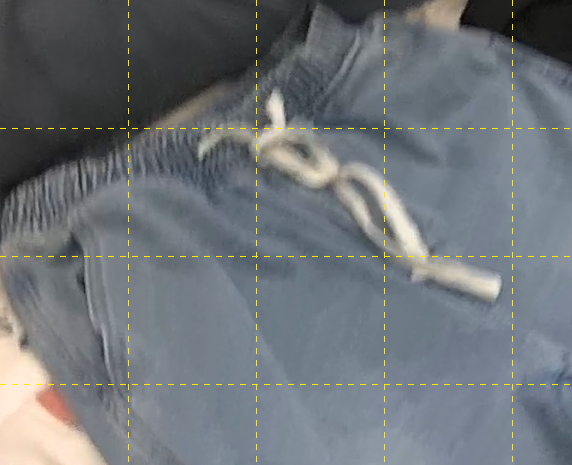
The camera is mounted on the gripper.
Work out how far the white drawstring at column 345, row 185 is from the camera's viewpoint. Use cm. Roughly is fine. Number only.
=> 40
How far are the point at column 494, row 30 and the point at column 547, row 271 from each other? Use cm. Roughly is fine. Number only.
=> 23
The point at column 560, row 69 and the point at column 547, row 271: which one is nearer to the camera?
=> point at column 547, row 271
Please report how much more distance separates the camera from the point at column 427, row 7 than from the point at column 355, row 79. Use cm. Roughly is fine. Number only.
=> 7
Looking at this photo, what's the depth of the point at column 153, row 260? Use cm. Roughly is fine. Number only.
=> 34
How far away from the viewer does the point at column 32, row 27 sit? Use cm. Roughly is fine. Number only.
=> 32
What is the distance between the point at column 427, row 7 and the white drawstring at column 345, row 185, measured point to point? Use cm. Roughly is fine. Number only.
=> 22
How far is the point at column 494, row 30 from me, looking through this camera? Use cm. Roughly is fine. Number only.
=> 49
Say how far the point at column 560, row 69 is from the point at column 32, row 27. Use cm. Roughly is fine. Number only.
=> 40
